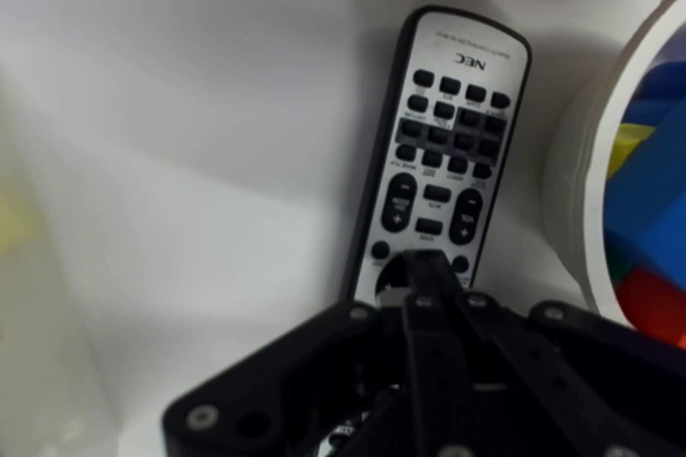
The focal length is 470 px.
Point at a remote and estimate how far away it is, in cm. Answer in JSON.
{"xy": [462, 61], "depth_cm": 16.4}
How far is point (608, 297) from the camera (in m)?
0.153
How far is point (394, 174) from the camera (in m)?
0.167
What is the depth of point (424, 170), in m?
0.169
